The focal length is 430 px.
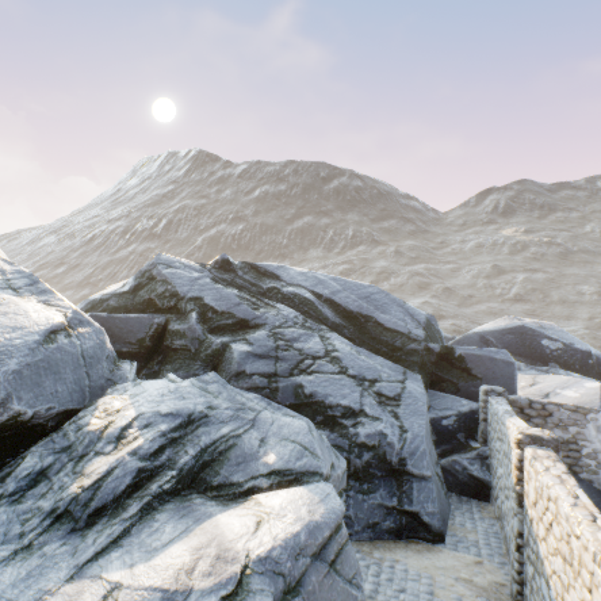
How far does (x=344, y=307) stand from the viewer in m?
17.7

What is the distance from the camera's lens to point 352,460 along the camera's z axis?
11.5 m

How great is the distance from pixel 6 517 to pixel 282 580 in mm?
4301

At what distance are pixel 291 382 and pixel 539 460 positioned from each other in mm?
6171

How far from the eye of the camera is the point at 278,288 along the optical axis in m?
17.4

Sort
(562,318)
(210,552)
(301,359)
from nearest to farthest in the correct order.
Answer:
(210,552) < (301,359) < (562,318)

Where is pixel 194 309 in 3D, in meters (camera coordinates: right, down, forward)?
(-3.72, 0.29, 14.72)

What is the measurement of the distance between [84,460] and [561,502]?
734 cm

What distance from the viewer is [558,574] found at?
678 centimetres

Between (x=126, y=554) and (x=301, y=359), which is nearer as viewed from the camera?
(x=126, y=554)

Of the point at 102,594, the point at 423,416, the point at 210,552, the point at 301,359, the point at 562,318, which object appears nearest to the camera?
the point at 102,594

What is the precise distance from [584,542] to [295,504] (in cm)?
362

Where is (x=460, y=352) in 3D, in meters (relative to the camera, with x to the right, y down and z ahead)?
(5.84, 1.86, 17.19)

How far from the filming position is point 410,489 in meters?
11.5

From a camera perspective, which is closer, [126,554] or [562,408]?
[126,554]

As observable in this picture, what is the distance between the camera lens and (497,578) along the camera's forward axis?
1013cm

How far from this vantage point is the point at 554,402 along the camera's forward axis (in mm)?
14623

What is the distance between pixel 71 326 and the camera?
9717 mm

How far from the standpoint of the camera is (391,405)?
13.0 m

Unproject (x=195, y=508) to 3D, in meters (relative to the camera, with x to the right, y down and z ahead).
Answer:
(-1.68, 3.23, 6.96)

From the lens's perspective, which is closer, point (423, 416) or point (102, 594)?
point (102, 594)

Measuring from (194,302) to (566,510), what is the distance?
11.5 metres

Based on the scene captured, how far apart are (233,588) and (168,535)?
1478 millimetres
